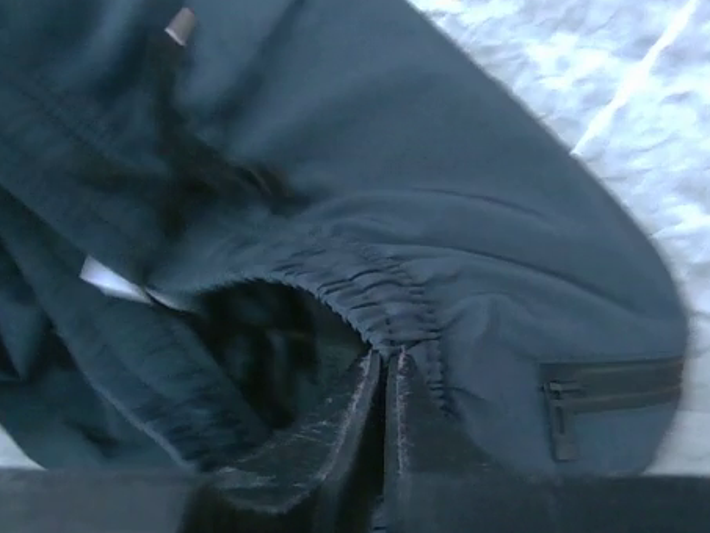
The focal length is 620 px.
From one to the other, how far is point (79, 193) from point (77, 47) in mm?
74

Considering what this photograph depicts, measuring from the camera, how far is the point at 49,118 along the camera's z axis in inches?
10.06

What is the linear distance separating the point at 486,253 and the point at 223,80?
144 millimetres

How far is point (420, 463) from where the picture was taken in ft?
0.27

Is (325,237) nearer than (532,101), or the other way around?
(325,237)

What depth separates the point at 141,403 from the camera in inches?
10.31

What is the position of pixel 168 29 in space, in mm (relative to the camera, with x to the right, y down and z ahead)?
(-85, -109, 294)

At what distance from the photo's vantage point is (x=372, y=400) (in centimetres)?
11.5

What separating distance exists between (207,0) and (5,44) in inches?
3.43

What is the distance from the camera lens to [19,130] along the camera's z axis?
24.8 centimetres

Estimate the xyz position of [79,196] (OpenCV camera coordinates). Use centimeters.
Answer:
(-10.7, -2.7, 25.1)

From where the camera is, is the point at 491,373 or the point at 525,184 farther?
the point at 525,184

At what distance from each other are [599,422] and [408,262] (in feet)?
0.34

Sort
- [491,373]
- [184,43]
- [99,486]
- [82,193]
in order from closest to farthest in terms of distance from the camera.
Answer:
[99,486], [491,373], [82,193], [184,43]

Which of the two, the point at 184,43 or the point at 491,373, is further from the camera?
the point at 184,43

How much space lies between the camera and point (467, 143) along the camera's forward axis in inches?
11.05

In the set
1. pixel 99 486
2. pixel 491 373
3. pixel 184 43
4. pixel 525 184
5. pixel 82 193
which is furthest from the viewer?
pixel 184 43

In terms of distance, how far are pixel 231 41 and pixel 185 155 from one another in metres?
0.06

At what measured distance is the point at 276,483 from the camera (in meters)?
0.07

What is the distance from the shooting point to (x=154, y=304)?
0.866ft

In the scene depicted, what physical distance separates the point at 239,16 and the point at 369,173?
97mm

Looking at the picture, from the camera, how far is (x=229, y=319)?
0.886 ft

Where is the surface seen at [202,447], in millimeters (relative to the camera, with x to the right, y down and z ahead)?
(-62, 74, 255)
